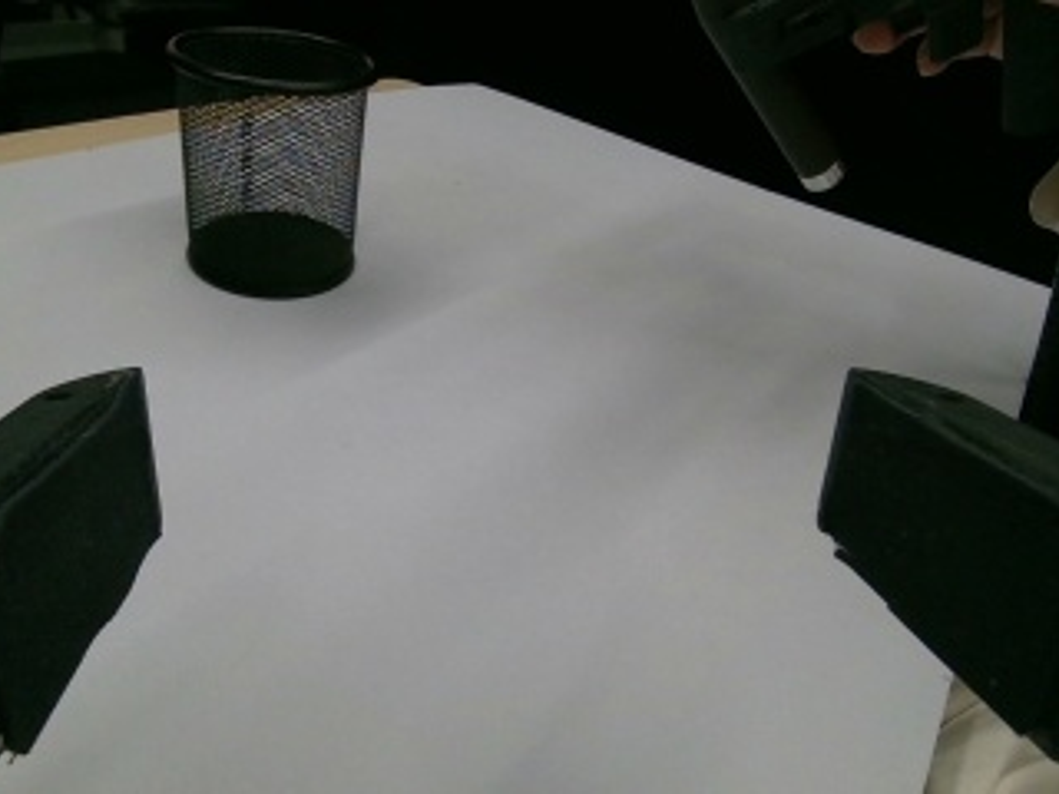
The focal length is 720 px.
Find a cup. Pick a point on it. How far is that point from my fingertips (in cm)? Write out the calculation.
Where the fingertips would meet: at (506, 409), depth ≈ 11.2 cm
Cup: at (276, 84), depth ≈ 27.6 cm
Forward = object depth - fingertip depth = 27.6 - 11.2 = 16.4 cm
Right of the fingertips ≈ -7.4 cm
Down from the fingertips ≈ -12.2 cm
Total distance = sqrt(forward^2 + right^2 + down^2) = sqrt(16.4^2 + (-7.4)^2 + (-12.2)^2) = 21.7 cm
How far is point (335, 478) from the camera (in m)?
0.25
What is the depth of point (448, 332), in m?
0.34
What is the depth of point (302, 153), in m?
0.30
